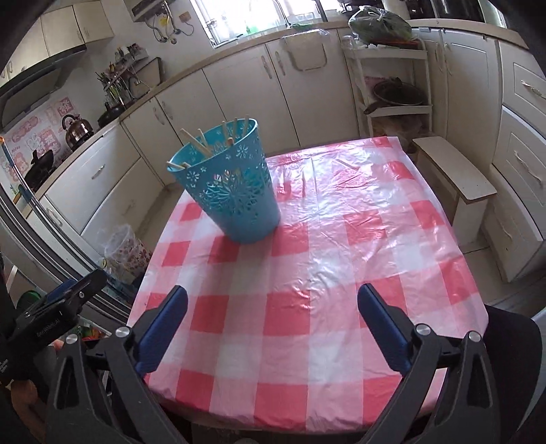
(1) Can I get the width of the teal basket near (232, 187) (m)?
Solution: 0.109 m
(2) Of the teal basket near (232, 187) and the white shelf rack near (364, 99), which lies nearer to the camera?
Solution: the teal basket
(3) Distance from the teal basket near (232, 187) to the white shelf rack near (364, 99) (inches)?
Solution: 36.0 in
